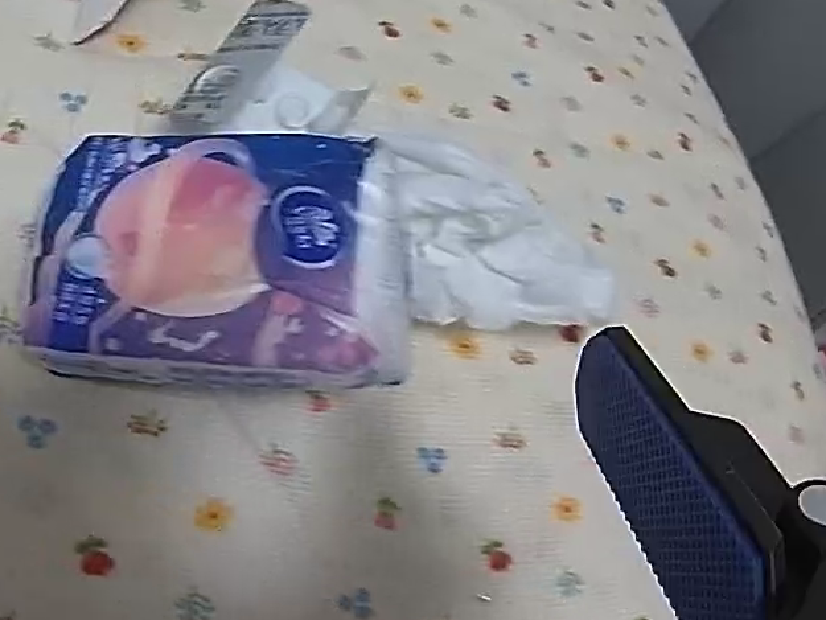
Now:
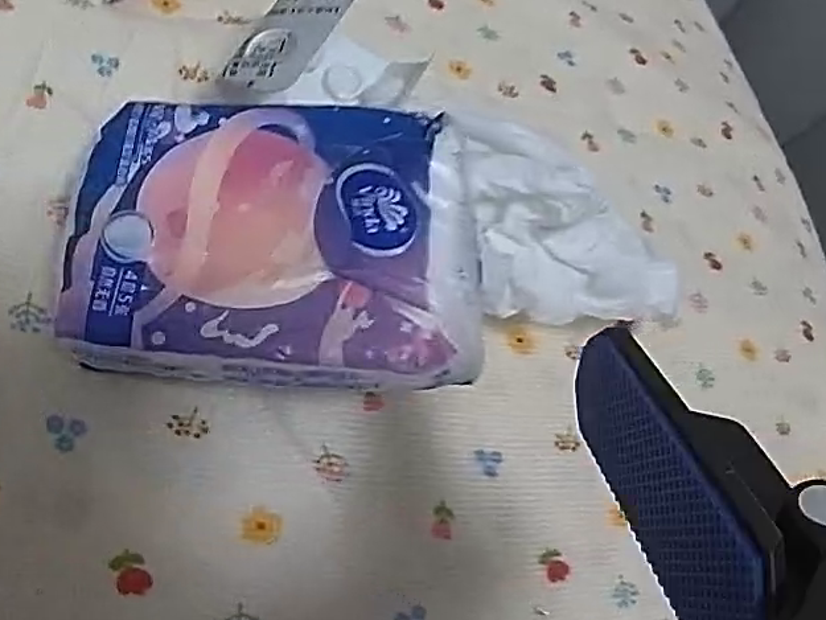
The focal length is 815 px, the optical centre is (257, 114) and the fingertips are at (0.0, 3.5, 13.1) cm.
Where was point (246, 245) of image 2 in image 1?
[190, 261]
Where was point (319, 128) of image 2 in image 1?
[259, 155]
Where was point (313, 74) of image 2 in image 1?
[264, 105]
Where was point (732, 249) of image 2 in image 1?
[687, 255]
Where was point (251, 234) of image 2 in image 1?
[195, 251]
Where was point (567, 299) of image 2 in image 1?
[502, 306]
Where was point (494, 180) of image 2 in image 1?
[428, 197]
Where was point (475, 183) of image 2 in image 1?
[407, 201]
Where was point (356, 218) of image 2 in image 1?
[290, 235]
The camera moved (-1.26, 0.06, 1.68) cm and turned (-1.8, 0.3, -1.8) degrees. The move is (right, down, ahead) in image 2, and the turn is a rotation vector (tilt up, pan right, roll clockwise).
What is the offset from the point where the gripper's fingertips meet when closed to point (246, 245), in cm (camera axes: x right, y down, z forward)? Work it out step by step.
In image 1: (190, 261)
Lens distortion: small
With the camera's turn undone = (190, 261) rotated by (1.8, -0.3, 1.8) degrees = (182, 233)
Parallax in x = 182 - 246 = -64 px
Pixels from centre = 182 - 257 = -75 px
Depth = (focal length * move right - pixels from centre * move ahead) / parallax = (815 * (-1.26) - (-75) * 1.68) / (-64) = (-1026.9 - (-126)) / (-64) = -900.9 / (-64) = 14.1 cm
Right of the camera = (x - centre x) * depth / focal length = (246 - 257) * 14.1 / 815 = -0.2 cm
Down from the camera = (y - centre y) * depth / focal length = (245 - 114) * 14.1 / 815 = 2.3 cm
Offset = (right, down, depth) - fingertips = (-0.2, 2.3, 14.1) - (0.0, 3.5, 13.1) = (-0.2, -1.2, 1.0) cm
Would closing now pinch that exact spot? maybe
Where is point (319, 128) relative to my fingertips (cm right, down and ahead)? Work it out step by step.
In image 1: (259, 155)
Lens distortion: small
With the camera's turn undone = (259, 155) rotated by (1.8, -0.3, 1.8) degrees = (254, 129)
Parallax in x = 254 - 319 = -65 px
Pixels from centre = 254 - 257 = -3 px
Depth = (focal length * move right - pixels from centre * move ahead) / parallax = (815 * (-1.26) - (-3) * 1.68) / (-65) = (-1026.9 - (-5.04)) / (-65) = -1021.86 / (-65) = 15.7 cm
Right of the camera = (x - centre x) * depth / focal length = (319 - 257) * 15.7 / 815 = 1.2 cm
Down from the camera = (y - centre y) * depth / focal length = (128 - 114) * 15.7 / 815 = 0.3 cm
Offset = (right, down, depth) - fingertips = (1.2, 0.3, 15.7) - (0.0, 3.5, 13.1) = (1.2, -3.2, 2.6) cm
Would closing now pinch that exact spot? no
